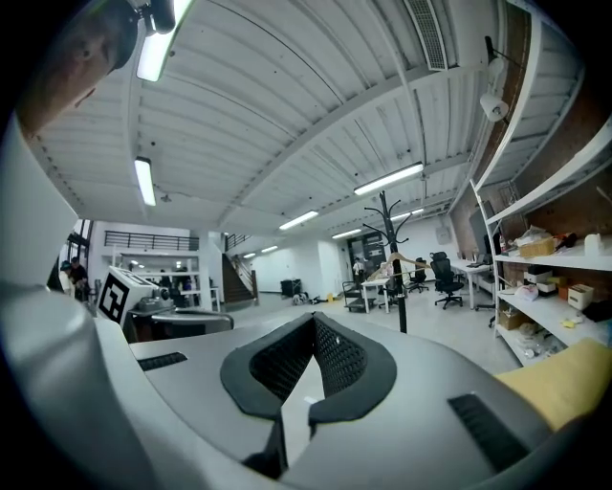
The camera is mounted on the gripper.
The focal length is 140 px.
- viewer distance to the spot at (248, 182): 2.383 m.
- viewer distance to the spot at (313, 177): 2.546 m.
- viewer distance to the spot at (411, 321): 2.271 m.
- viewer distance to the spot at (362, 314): 3.261 m.
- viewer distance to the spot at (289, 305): 5.251 m.
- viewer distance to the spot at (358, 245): 5.921 m.
